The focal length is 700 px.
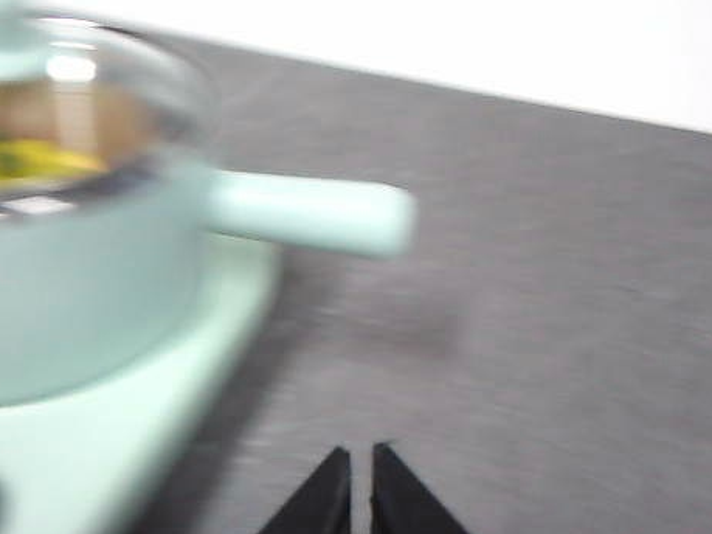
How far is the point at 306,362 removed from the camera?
1.228 feet

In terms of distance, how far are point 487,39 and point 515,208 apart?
0.228 meters

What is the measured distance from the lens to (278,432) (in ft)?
1.092

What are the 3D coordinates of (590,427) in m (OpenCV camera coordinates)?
(0.119, 0.082, 0.353)

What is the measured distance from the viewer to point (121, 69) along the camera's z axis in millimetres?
310

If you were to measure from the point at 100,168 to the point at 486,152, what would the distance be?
16.49 inches

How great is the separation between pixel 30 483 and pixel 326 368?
16.8cm

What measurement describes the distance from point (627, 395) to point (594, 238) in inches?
6.21

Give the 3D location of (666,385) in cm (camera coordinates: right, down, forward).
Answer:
(17.0, 6.5, 38.2)

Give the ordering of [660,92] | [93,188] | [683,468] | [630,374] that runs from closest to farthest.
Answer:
[93,188], [683,468], [630,374], [660,92]

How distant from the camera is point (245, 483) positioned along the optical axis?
0.307 m

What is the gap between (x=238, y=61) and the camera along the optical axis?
27.93 inches

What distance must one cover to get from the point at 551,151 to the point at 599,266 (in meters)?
0.170

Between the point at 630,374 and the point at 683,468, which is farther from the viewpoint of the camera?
the point at 630,374

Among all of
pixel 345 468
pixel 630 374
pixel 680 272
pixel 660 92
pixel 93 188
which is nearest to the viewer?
pixel 345 468

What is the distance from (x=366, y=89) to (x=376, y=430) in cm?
42.6

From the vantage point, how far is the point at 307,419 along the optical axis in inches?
13.43

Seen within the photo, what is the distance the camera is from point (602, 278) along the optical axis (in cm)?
46.0

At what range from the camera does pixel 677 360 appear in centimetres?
40.0

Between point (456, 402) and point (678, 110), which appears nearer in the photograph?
point (456, 402)

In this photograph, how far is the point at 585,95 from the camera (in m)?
0.678

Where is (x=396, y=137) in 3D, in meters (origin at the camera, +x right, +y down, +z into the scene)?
(0.035, -0.111, 0.607)

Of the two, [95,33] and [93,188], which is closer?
[93,188]
